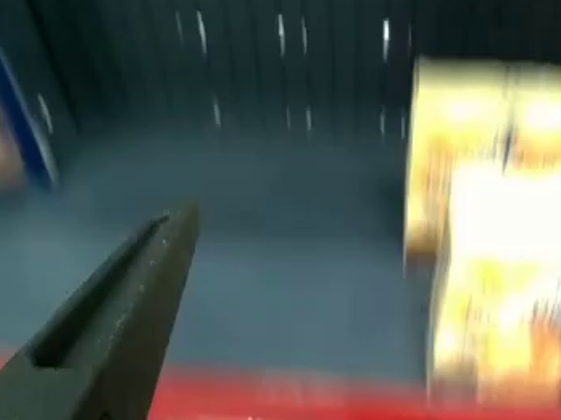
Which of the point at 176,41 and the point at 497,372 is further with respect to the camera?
the point at 176,41

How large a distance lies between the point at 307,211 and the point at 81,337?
31.9 centimetres

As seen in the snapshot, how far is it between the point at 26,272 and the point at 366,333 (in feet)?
0.779

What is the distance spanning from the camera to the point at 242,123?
19.59 inches

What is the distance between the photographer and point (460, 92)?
0.291 m

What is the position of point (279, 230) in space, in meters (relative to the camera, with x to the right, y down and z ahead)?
(0.001, 0.015, 0.386)

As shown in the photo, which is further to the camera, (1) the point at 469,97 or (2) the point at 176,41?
(2) the point at 176,41

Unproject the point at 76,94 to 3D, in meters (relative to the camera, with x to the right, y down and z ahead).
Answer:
(-0.191, -0.111, 0.543)

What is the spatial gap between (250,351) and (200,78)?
0.289 m

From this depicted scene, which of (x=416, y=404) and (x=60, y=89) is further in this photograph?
(x=60, y=89)

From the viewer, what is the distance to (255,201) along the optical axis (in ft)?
1.347

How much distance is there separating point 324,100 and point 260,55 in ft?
0.230

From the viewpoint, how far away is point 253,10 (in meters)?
0.465

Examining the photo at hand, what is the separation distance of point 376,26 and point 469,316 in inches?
11.34

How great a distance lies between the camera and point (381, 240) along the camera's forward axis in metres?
0.370

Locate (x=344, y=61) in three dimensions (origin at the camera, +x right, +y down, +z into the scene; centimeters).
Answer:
(5.8, -13.3, 47.3)

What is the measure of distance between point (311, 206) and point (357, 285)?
8.4 centimetres

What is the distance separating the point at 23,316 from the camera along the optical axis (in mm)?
363

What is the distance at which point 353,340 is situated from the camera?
31.1cm

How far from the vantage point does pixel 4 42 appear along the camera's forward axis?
46.6 cm

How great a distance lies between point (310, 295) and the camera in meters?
0.339
